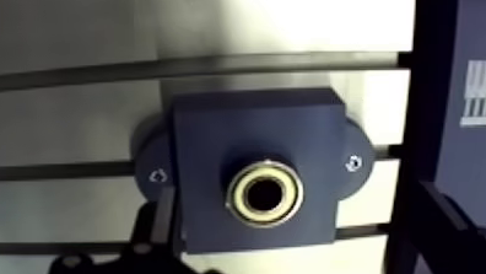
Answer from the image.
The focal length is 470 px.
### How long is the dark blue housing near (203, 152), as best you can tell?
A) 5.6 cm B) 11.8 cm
B

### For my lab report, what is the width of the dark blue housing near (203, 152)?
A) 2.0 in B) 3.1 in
B

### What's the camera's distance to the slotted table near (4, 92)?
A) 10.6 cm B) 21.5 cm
B

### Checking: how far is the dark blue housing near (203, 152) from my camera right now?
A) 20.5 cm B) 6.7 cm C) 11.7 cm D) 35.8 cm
A

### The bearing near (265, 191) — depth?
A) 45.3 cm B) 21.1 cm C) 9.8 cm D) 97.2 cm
B

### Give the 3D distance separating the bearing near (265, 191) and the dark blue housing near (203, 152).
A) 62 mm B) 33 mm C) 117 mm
B

